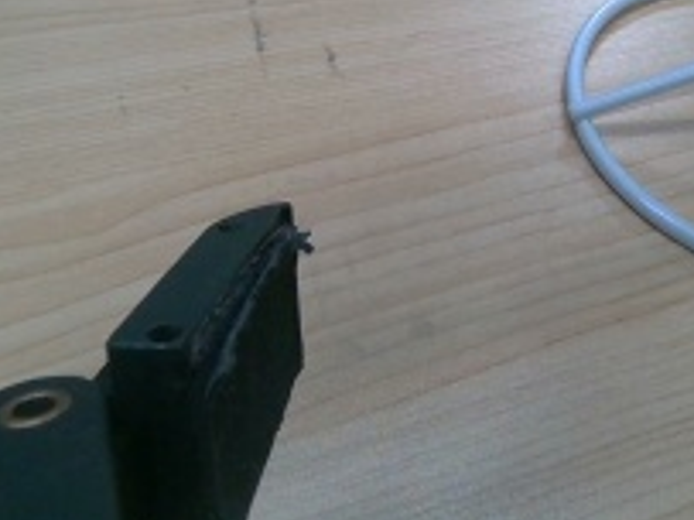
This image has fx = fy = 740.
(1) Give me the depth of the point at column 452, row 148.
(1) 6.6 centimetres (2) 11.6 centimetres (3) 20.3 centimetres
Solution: (3)
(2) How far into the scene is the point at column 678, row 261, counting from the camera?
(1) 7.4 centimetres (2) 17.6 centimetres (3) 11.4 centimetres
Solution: (2)
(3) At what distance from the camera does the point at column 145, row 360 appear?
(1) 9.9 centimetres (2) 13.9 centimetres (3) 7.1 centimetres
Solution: (3)
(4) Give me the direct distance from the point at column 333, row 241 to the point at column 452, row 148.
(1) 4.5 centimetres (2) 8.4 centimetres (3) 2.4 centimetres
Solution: (1)
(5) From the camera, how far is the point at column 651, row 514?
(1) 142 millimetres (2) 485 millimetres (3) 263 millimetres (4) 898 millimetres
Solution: (1)
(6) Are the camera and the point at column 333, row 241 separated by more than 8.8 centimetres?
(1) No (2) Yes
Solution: (2)
